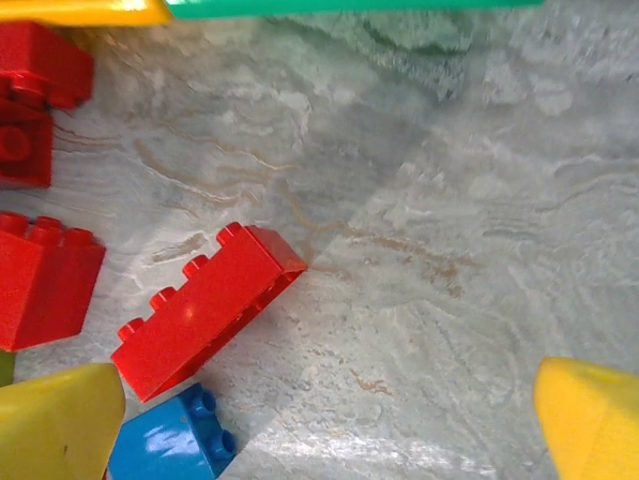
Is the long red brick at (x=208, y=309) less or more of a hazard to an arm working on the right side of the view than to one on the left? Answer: Less
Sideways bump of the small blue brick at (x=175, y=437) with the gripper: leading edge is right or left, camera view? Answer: Left
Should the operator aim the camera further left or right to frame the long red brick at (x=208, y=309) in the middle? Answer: Left
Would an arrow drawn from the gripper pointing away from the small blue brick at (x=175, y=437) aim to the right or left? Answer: Right
